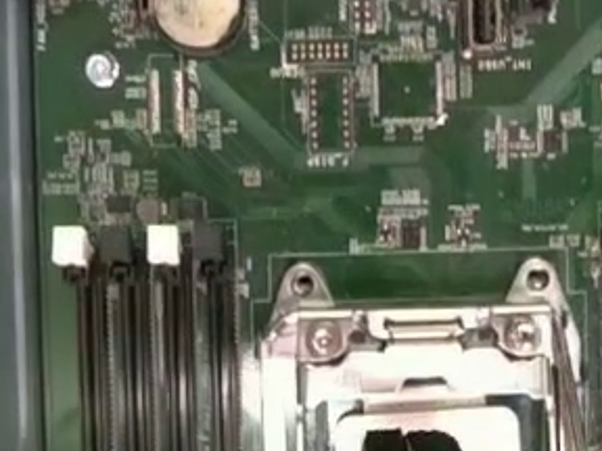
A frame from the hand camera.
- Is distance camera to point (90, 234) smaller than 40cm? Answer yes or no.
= Yes.
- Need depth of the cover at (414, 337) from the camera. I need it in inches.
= 7.6
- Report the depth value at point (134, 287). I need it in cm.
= 19.9
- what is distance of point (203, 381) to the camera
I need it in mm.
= 202
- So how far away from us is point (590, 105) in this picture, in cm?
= 19.2
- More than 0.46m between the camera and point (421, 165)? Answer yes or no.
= No.
